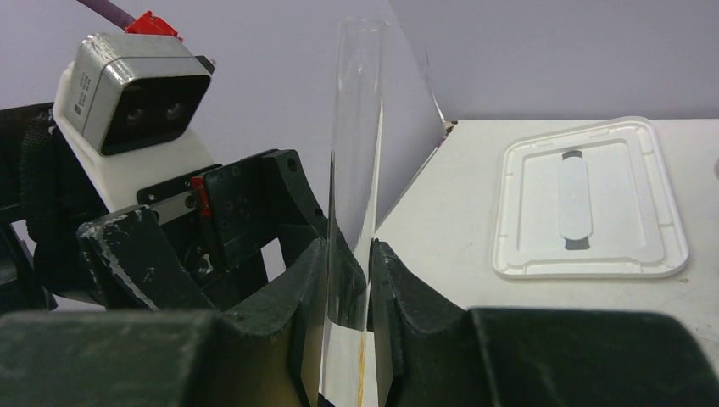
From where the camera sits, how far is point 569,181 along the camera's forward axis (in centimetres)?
56.6

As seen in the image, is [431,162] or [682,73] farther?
[431,162]

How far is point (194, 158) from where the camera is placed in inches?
7.04

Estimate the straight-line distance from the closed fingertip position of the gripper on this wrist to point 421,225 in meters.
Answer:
0.532

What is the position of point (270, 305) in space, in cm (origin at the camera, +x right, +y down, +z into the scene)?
(-1.9, 2.3, 8.2)

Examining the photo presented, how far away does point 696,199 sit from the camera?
1.483ft

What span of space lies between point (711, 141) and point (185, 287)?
66.8 cm

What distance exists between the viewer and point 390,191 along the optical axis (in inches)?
31.60

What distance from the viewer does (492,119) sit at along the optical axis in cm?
78.1

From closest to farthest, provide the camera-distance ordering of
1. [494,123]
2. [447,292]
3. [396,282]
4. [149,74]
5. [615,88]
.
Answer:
[396,282] < [149,74] < [447,292] < [615,88] < [494,123]

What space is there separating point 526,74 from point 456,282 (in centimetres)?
39.7

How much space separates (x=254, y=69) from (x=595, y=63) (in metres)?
0.528

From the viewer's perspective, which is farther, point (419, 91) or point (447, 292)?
point (419, 91)

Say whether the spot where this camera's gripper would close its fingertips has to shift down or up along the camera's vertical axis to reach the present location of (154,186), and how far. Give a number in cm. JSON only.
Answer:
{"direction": "up", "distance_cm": 2.6}

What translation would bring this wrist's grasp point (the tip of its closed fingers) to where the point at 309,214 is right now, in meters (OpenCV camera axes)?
(-0.023, -0.012, 0.053)

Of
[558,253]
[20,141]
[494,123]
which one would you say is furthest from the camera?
[494,123]

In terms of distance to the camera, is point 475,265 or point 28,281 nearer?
point 28,281

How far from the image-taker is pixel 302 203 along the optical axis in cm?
20.1

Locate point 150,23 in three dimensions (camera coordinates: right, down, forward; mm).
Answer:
(-87, -76, 153)

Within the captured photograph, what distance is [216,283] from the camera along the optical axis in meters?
0.177

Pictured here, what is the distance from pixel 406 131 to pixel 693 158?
0.478 m

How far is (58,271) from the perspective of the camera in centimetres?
18.4

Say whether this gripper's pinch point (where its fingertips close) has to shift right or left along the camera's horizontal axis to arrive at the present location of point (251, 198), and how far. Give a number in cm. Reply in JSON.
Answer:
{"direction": "left", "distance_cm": 5.3}

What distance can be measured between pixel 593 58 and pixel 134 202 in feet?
2.142

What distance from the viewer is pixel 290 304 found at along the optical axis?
3.24 inches

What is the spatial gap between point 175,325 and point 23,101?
516 millimetres

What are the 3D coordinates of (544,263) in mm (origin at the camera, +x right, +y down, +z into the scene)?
(253, 81, 492)
